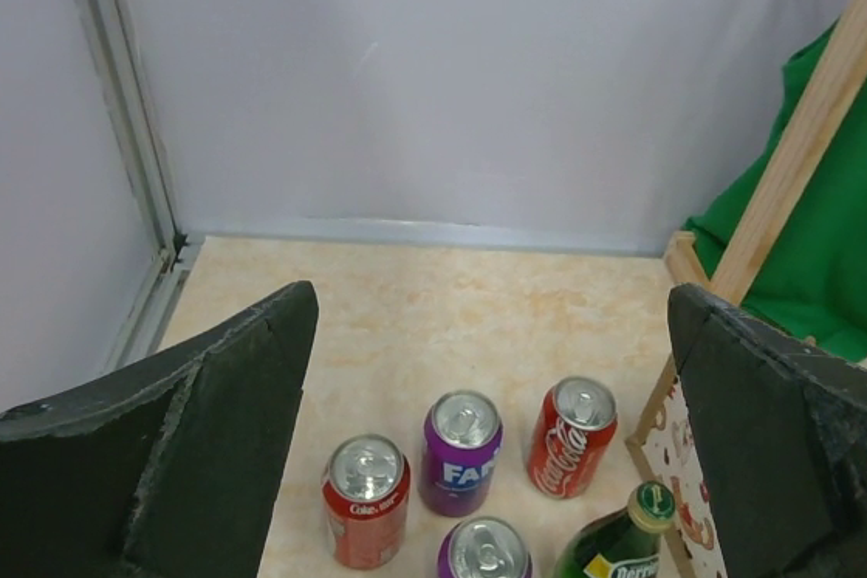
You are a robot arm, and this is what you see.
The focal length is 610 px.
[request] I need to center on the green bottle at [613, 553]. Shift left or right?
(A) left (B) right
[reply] B
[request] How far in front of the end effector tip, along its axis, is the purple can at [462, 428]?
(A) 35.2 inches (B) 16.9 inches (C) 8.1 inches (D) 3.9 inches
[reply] D
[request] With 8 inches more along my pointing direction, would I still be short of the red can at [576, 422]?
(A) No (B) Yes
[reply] A
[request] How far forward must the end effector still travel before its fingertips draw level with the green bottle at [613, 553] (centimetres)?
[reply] 0.6 centimetres
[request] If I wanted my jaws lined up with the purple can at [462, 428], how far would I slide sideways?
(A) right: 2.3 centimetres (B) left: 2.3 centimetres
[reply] B
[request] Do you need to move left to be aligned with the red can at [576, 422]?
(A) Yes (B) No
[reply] B
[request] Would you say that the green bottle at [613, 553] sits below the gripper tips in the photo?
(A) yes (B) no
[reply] A
